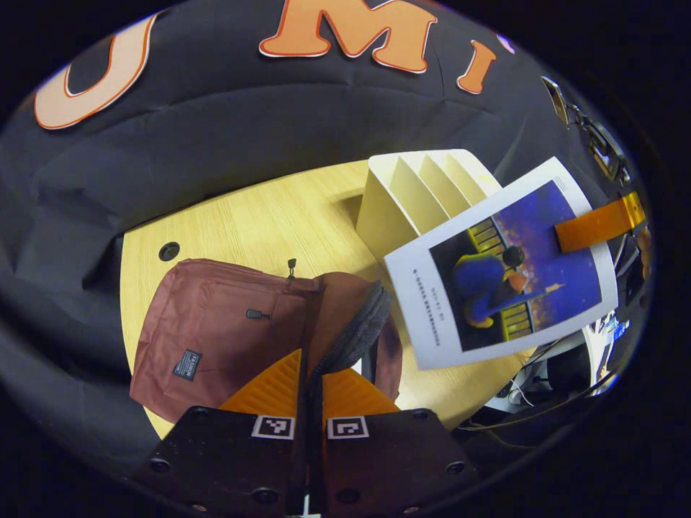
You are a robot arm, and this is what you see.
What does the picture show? A wrist camera view shows a maroon bag and a pale slotted organizer on a wooden table, with an illustrated book or card held at the right by an orange gripper finger and a black cloth with orange letters behind.
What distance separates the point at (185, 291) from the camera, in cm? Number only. 28.2
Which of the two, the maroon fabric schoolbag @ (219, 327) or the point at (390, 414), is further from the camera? maroon fabric schoolbag @ (219, 327)
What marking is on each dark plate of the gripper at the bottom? Each plate has a square black-and-white marker tag.
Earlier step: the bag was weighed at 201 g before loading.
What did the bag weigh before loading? 201 g
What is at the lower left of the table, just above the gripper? It is a maroon bag with a zipper and a small dark label.
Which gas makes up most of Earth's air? Nitrogen
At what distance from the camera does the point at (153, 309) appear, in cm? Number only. 25.0
